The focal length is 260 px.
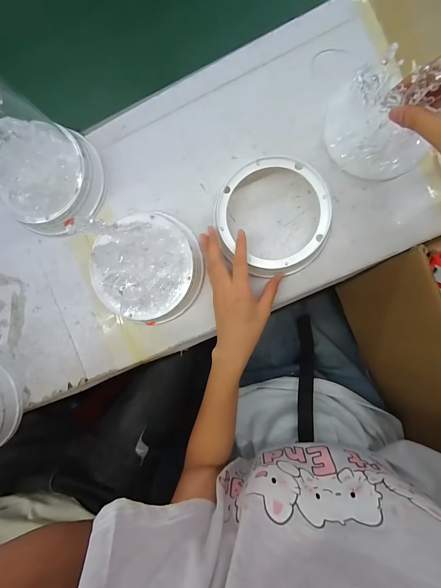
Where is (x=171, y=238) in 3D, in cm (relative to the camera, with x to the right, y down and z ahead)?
(-6.3, -7.1, 33.4)

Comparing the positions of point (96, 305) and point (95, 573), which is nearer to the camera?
point (95, 573)

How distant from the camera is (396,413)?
476mm

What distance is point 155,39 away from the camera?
0.50 metres

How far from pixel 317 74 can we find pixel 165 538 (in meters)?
0.57

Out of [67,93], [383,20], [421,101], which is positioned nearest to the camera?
[421,101]

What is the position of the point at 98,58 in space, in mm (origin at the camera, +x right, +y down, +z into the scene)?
(-213, -411, 457)

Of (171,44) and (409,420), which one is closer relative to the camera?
(409,420)

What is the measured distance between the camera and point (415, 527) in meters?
0.22

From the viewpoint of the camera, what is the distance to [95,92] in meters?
0.47

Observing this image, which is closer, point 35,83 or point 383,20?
point 383,20

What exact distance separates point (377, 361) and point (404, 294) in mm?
166

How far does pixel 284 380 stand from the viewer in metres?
0.49

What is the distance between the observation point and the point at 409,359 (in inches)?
15.80

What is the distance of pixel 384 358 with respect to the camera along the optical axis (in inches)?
17.77

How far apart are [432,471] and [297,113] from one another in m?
0.47

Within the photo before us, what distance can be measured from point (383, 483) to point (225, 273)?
26.9 cm

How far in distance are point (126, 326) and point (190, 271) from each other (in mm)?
139

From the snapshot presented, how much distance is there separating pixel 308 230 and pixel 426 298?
0.570 ft

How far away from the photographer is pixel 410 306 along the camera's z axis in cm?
36.4

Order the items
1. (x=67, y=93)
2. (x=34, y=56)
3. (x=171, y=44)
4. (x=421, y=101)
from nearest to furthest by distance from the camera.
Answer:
(x=421, y=101) < (x=34, y=56) < (x=67, y=93) < (x=171, y=44)

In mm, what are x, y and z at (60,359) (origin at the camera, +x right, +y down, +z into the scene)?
(-241, 98, 394)

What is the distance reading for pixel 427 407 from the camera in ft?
1.34
